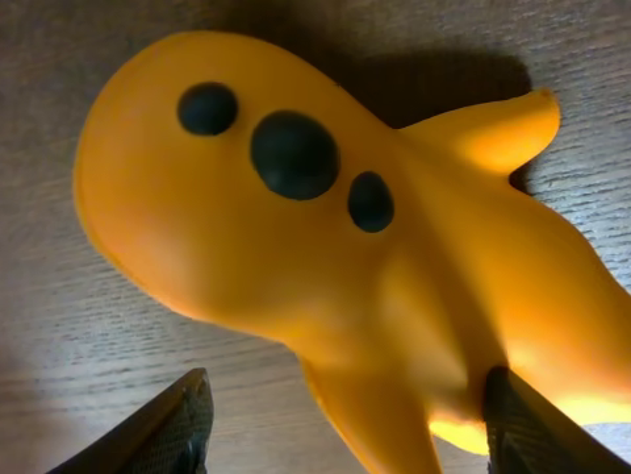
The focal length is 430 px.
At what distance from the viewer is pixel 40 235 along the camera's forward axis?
149 millimetres

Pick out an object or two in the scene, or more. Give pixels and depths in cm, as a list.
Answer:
- orange toy [312,225]: 7.3 cm

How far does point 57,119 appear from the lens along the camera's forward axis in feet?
0.417

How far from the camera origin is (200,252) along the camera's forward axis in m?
0.068

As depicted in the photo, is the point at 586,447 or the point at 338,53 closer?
the point at 586,447

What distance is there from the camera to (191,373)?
0.291ft

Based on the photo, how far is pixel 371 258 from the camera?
0.078 meters

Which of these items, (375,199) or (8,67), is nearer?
(375,199)

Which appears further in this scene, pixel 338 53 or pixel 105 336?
pixel 105 336

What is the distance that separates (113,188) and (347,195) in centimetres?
3.9

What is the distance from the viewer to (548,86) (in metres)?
0.108

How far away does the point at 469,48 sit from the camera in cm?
10.5

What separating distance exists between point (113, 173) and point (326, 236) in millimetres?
36

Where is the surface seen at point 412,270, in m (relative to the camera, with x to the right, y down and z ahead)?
(0.019, 0.006, 0.082)

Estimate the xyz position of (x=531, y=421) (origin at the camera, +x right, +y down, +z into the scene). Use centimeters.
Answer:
(3.6, 3.1, 6.9)

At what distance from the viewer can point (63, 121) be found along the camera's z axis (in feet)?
0.417

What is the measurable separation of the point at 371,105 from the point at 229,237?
2.59 inches

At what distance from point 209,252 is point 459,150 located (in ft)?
0.192
